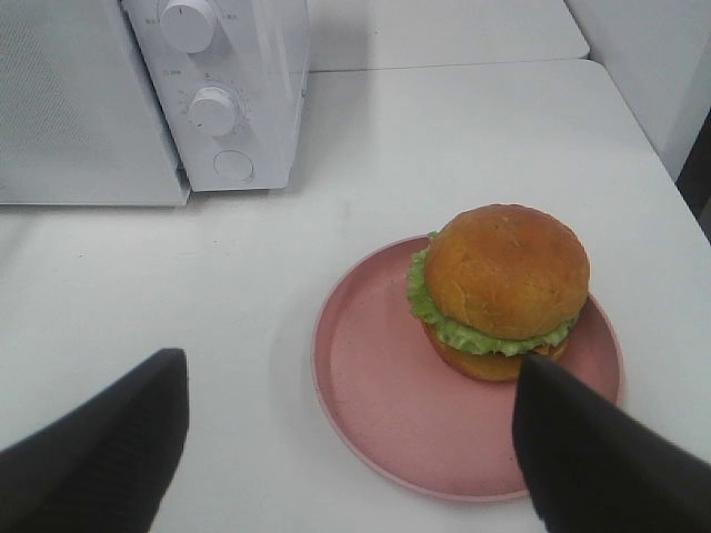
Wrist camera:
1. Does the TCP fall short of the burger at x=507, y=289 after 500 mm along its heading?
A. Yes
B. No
B. No
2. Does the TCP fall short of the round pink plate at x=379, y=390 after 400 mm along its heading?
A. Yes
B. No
B. No
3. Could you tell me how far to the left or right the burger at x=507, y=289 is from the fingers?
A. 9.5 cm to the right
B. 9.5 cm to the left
A. 9.5 cm to the right
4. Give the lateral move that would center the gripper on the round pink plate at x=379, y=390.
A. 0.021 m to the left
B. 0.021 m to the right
B. 0.021 m to the right
